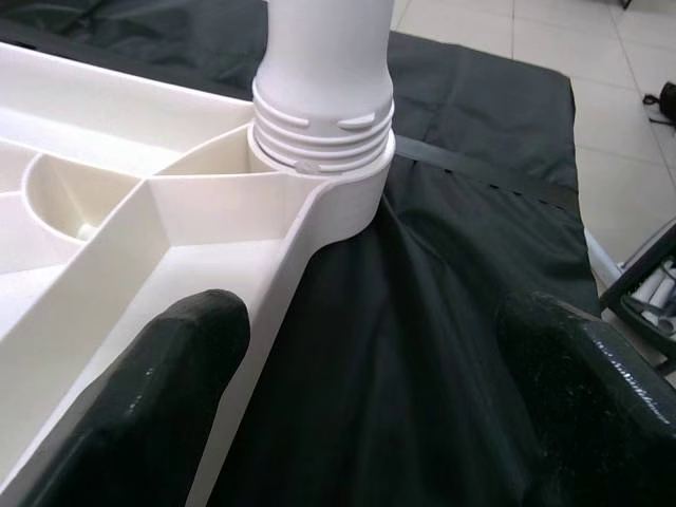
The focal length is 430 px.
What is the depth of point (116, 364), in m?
0.068
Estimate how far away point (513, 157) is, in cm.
32.2
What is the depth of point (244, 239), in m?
0.224
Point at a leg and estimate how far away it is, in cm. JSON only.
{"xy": [322, 63], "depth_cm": 17.5}
